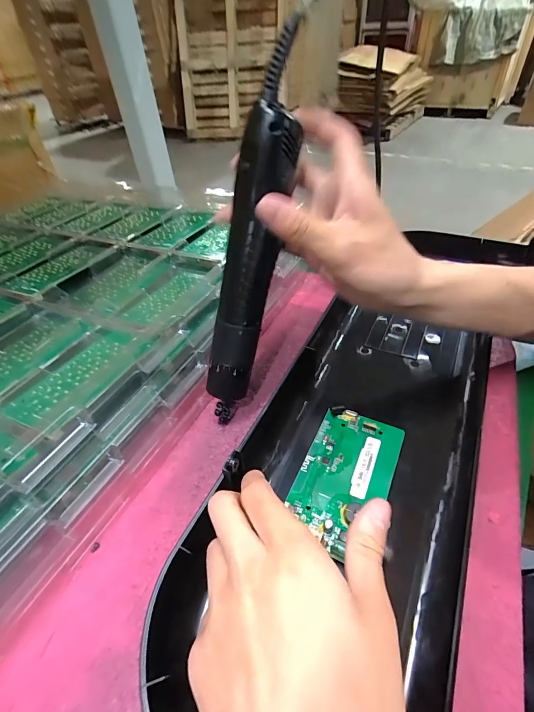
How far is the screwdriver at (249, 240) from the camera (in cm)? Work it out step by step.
Edges: (279, 104), (218, 413)
Actual size across the line of sight ≈ 21.9 cm
Size in pixels = sqrt((279 - 218)^2 + (413 - 104)^2) = 315 px
Focal length ≈ 360 px
Depth = focal length * actual size / size in pixels = 360 * 21.9 / 315 = 25.0 cm
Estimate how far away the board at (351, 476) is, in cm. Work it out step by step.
Edges: (392, 426), (330, 557)
Actual size across the line of sight ≈ 10.2 cm
Size in pixels = sqrt((392 - 330)^2 + (557 - 426)^2) = 145 px
Depth = focal length * actual size / size in pixels = 360 * 10.2 / 145 = 25.3 cm
